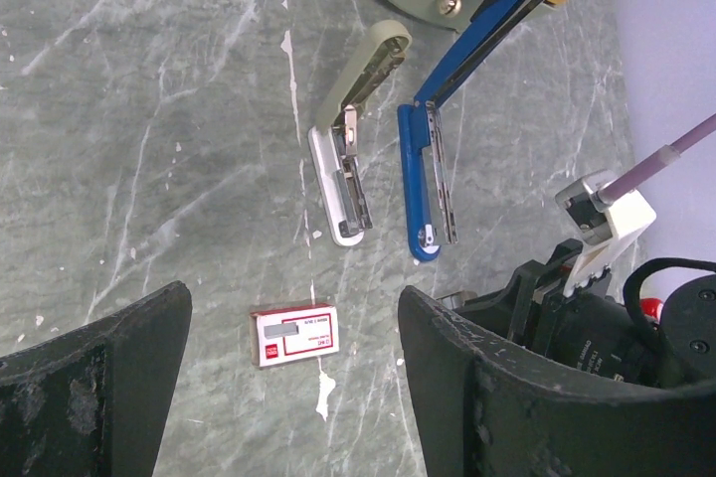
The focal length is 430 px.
Report the distance the box at pixel (x=294, y=336) lies ahead of the fingertips along the gripper's heading. Use cm. A rough figure will do. Format: JSON -> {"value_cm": 7}
Quick one: lateral offset from the jaws to the white stapler at pixel (x=342, y=189) in cm? A rough figure will do. Format: JSON Positive means right. -> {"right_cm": 3}
would 7.2 centimetres of forward travel leave the gripper short of the white stapler at pixel (x=342, y=189)
Format: JSON -> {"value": true}
